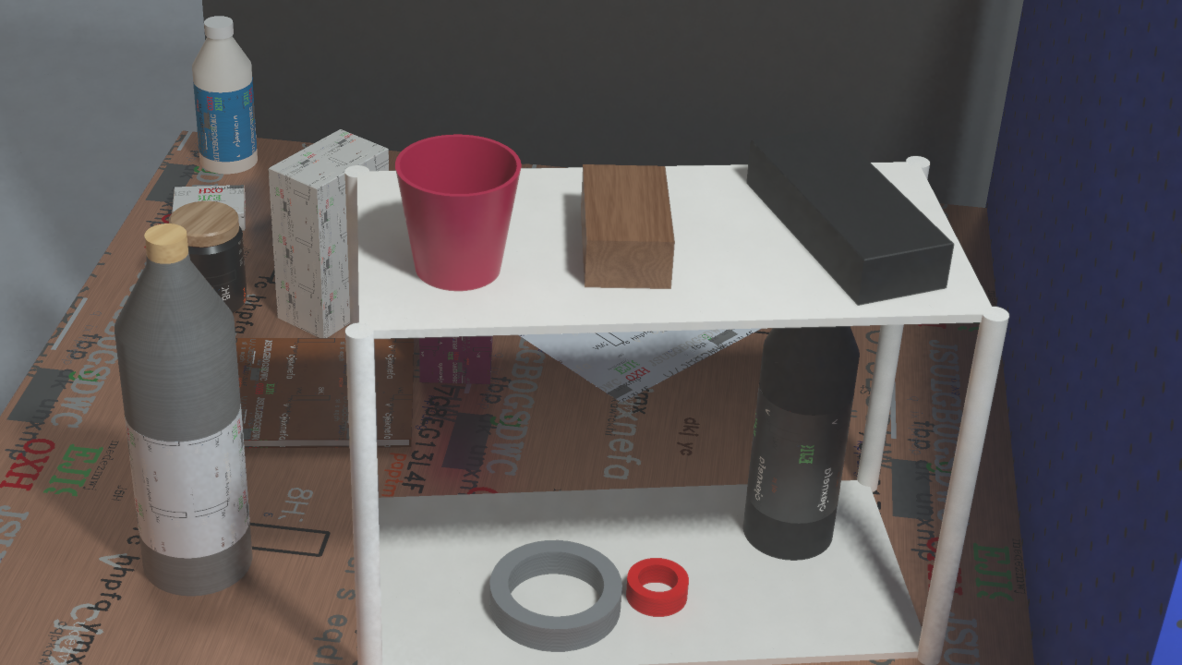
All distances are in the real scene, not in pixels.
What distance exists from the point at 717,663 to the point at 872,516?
0.230 metres

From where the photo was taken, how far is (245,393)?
67.71 inches

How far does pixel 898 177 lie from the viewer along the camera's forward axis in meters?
1.457

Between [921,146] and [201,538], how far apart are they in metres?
1.064

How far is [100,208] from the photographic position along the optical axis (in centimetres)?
355.6

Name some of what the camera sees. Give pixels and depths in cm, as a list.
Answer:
- cup (458, 223): 125.8 cm

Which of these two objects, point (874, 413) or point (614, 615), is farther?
point (874, 413)

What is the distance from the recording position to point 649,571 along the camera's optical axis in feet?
5.011

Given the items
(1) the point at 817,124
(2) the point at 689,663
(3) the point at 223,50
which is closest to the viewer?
(2) the point at 689,663

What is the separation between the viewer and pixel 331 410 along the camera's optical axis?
1704 mm

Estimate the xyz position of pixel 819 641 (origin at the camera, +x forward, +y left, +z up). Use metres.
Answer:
(1.487, -0.180, -0.243)

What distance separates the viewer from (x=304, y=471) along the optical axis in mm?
1646

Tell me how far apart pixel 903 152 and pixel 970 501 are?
88.6 cm

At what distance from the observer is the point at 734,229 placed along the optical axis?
1.383m

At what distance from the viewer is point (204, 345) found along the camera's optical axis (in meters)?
1.388

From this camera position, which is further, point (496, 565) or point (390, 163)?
point (390, 163)

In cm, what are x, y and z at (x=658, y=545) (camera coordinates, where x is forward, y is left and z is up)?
(157.4, -5.6, -17.7)

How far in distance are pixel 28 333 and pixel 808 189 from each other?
2160 mm
